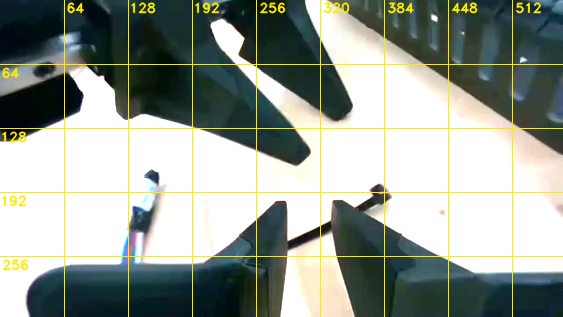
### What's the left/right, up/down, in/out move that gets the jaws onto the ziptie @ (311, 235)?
0.1 inches to the right, 0.6 inches down and 0.1 inches forward

